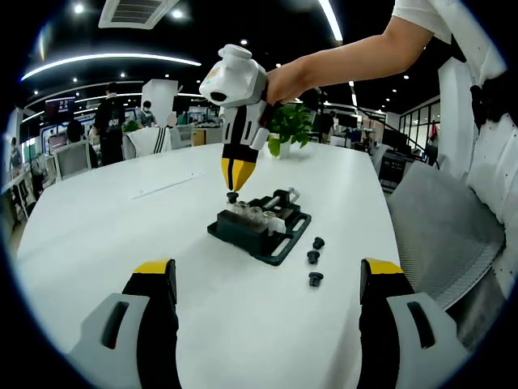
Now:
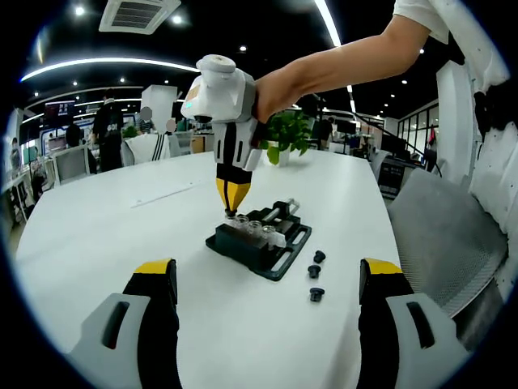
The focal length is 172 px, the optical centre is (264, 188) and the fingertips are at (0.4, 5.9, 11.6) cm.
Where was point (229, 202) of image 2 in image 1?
[233, 182]
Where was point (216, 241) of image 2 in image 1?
[217, 227]
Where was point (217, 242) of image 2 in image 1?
[218, 229]
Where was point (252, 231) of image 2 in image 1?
[252, 216]
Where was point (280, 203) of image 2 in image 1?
[280, 191]
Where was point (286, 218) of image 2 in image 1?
[286, 206]
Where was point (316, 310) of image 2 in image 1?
[315, 295]
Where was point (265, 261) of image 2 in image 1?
[266, 246]
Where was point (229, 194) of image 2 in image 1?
[233, 174]
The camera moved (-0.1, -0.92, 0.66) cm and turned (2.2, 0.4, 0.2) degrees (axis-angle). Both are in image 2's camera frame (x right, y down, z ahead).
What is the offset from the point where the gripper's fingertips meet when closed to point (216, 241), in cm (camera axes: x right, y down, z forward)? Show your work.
In image 1: (217, 227)
Lens distortion: small
Corrected for the turn = (217, 227) rotated by (-2.2, -0.4, -0.2) degrees = (215, 234)
Parallax in y = 234 - 241 = -7 px, too small to triangulate
Depth ≈ 24.5 cm
Right of the camera ≈ -7.4 cm
Down from the camera ≈ 7.9 cm
From the fingertips = (right, down, depth) - fingertips = (-7.4, 7.9, 24.5) - (0.4, 5.9, 11.6) = (-7.8, 2.0, 12.9) cm
Between the fingers? no
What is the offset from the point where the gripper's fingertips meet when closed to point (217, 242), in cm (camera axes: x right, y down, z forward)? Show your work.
In image 1: (218, 229)
Lens distortion: small
Corrected for the turn = (218, 229) rotated by (-2.2, -0.4, -0.2) degrees = (216, 236)
Parallax in y = 236 - 242 = -6 px, too small to triangulate
Depth ≈ 24.5 cm
Right of the camera ≈ -7.2 cm
Down from the camera ≈ 8.2 cm
From the fingertips = (right, down, depth) - fingertips = (-7.2, 8.2, 24.5) - (0.4, 5.9, 11.6) = (-7.6, 2.3, 12.9) cm
Between the fingers? no
